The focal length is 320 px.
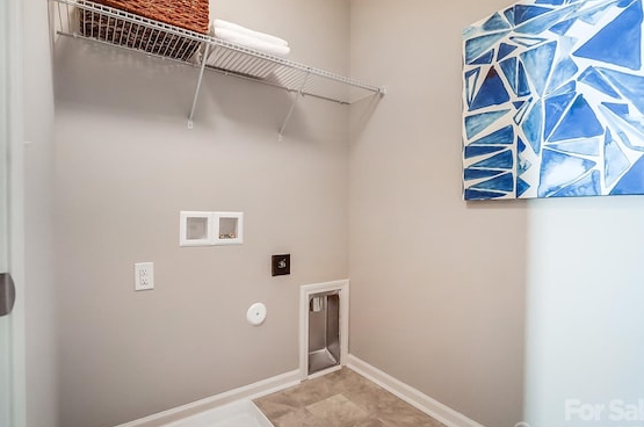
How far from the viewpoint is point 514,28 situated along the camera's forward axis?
1.37 m

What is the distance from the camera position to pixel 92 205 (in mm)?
1347

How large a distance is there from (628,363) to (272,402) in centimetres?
155

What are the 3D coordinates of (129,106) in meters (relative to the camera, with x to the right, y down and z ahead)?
(-0.88, -0.49, 1.45)

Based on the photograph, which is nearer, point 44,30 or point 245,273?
point 44,30

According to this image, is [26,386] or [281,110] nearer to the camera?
[26,386]

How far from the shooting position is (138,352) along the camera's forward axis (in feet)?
4.78

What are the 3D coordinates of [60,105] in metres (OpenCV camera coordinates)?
(-1.07, -0.44, 1.29)

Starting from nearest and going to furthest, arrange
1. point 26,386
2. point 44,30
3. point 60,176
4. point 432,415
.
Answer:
point 26,386 < point 44,30 < point 60,176 < point 432,415

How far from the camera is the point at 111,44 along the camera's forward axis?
54.5 inches

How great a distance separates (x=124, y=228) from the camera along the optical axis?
1.42 m

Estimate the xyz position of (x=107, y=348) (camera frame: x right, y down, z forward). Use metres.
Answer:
(-0.96, 0.60, 1.38)

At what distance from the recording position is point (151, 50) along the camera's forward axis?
57.6 inches

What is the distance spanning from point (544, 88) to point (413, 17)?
0.88 meters

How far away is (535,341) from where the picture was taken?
1311 mm

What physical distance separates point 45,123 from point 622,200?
191cm

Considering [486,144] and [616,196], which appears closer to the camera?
[616,196]

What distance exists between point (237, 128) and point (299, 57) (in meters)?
0.64

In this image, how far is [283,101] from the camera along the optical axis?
6.29ft

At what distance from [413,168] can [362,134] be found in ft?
1.61

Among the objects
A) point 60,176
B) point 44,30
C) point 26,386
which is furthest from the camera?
point 60,176

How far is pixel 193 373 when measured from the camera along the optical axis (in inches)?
62.8

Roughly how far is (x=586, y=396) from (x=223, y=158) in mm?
1847
